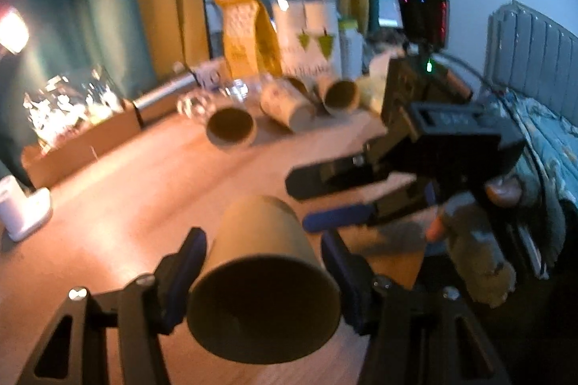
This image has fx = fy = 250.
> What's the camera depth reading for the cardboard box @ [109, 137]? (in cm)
40.9 centimeters
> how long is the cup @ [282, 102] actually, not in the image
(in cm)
10.6 centimeters
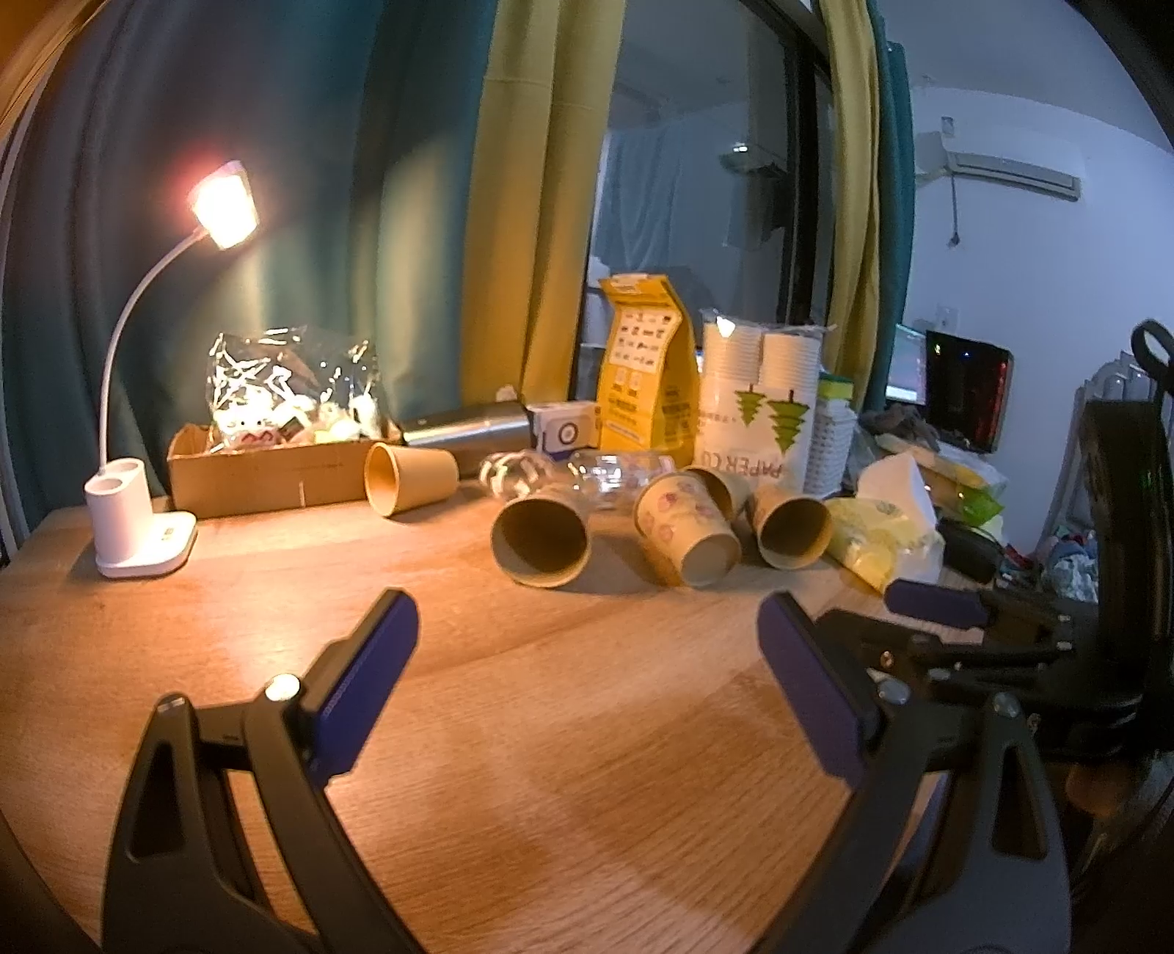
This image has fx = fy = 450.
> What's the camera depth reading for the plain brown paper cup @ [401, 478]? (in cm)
39.2 centimeters
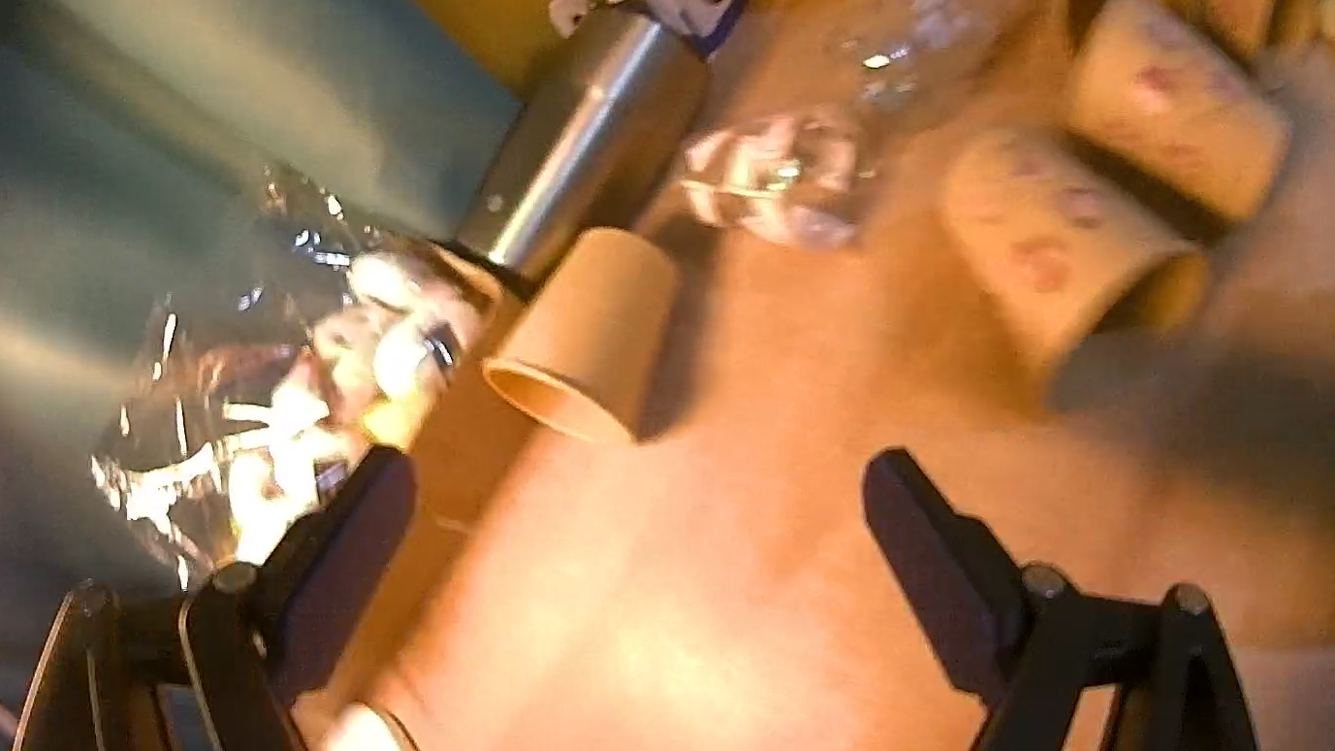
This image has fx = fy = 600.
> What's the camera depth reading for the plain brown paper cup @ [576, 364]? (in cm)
22.2 centimeters
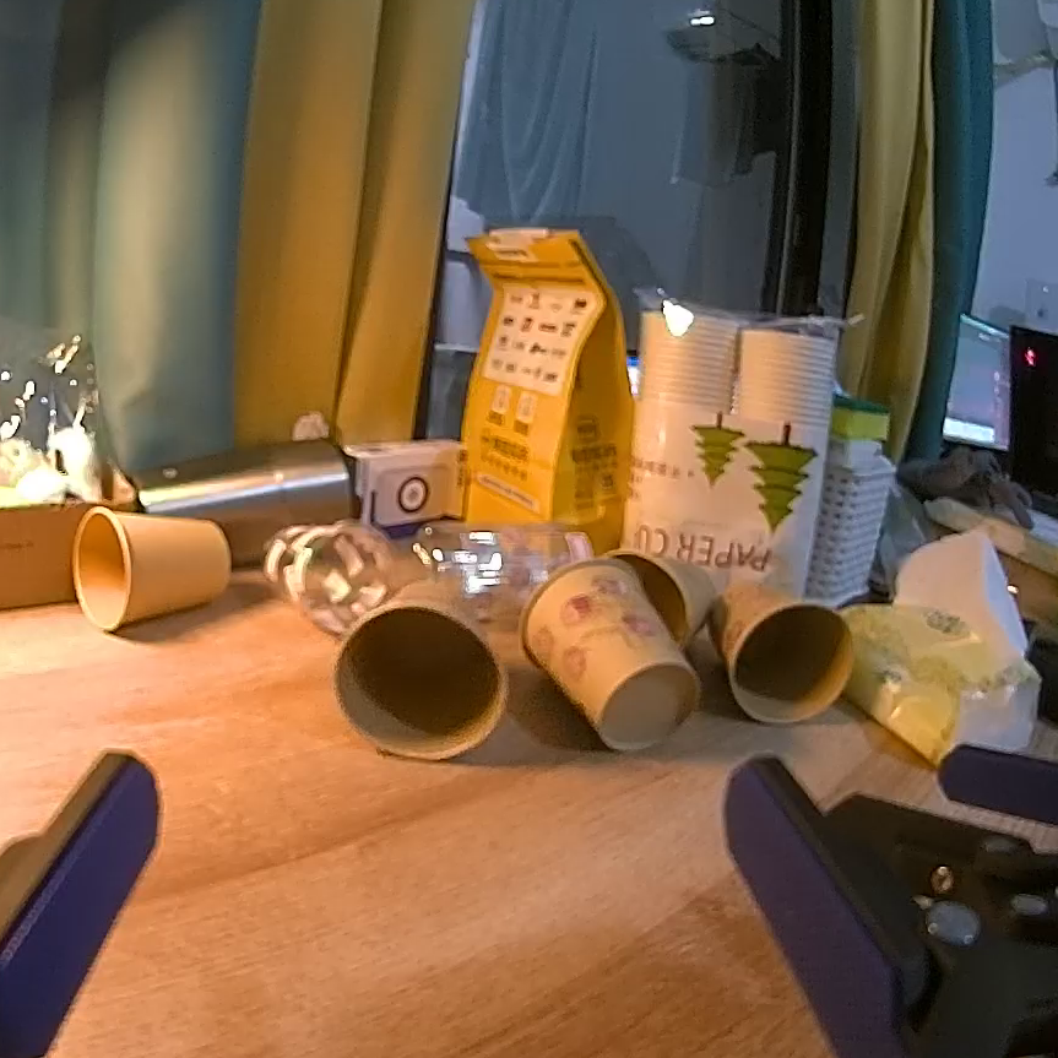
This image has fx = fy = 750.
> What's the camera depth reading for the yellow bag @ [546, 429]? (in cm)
54.9 centimeters
